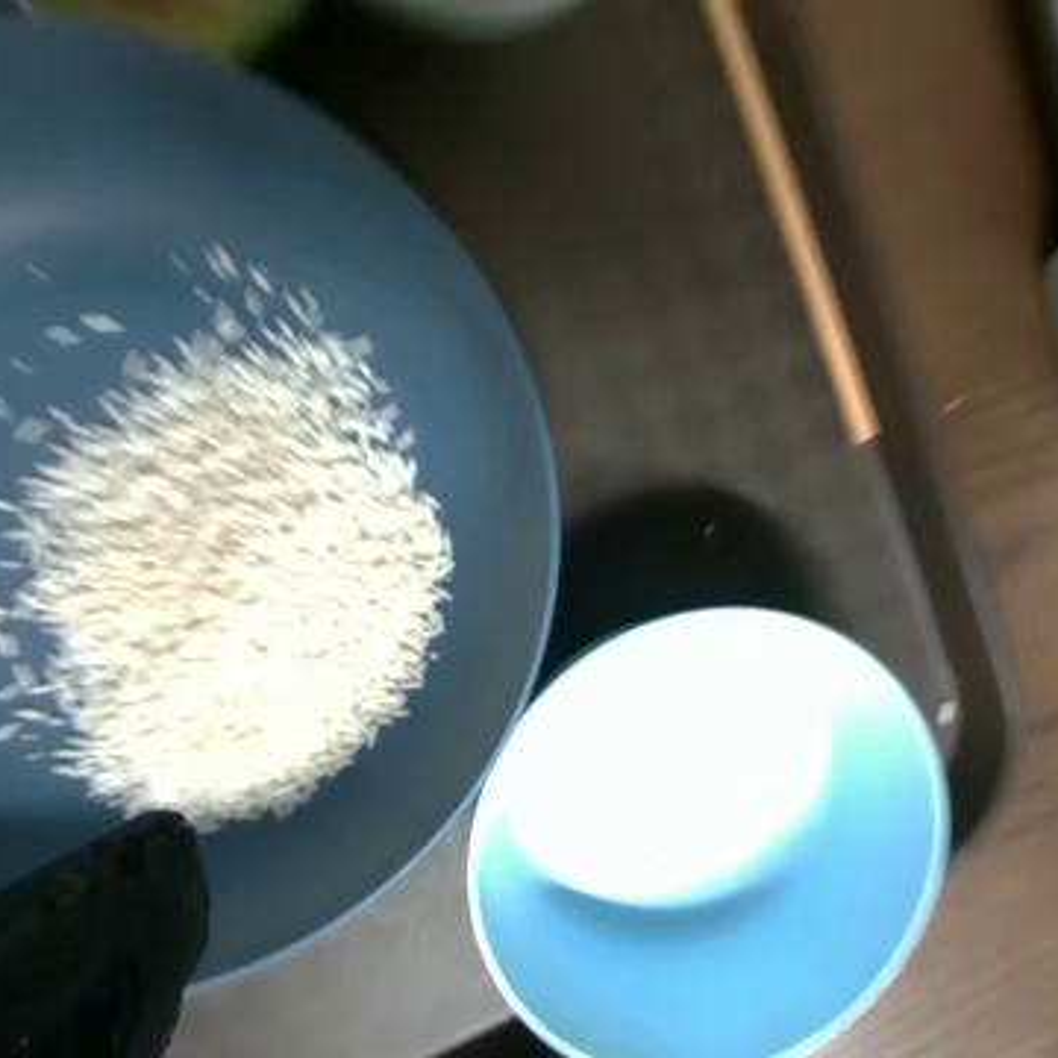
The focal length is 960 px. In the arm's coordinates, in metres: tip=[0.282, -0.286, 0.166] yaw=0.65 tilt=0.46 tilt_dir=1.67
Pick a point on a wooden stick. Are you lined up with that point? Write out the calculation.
Wooden stick: at (803, 254)
Where the gripper would land: (504, 638)
Error right in the picture ~ 0.086 m
Error up in the picture ~ 0.099 m
Picture right, in the arm's axes = (cos(yaw), sin(yaw)) = (cos(0.65), sin(0.65)) = (0.796, 0.605)
Picture up, in the arm's axes = (-sin(yaw), cos(yaw)) = (-0.605, 0.796)
Move = error right * picture right + error up * picture up = 0.086 * (0.796, 0.605) + 0.099 * (-0.605, 0.796) = (0.009, 0.131) m
Target = tip + move = (0.282, -0.286) + (0.009, 0.131) = (0.291, -0.155) m
Length of the move = sqrt(0.009**2 + 0.131**2) = 0.131 m
Lined up (within 0.02 m)? 0.131 >= 0.02, so no
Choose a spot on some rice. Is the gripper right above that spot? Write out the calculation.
Rice: at (218, 586)
Where the gripper would land: (504, 638)
Error right in the picture ~ -0.067 m
Error up in the picture ~ 0.009 m
Picture right, in the arm's axes = (cos(yaw), sin(yaw)) = (cos(0.65), sin(0.65)) = (0.796, 0.605)
Picture up, in the arm's axes = (-sin(yaw), cos(yaw)) = (-0.605, 0.796)
Move = error right * picture right + error up * picture up = -0.067 * (0.796, 0.605) + 0.009 * (-0.605, 0.796) = (-0.059, -0.033) m
Target = tip + move = (0.282, -0.286) + (-0.059, -0.033) = (0.223, -0.319) m
Length of the move = sqrt((-0.059)**2 + (-0.033)**2) = 0.068 m
Lined up (within 0.02 m)? 0.068 >= 0.02, so no
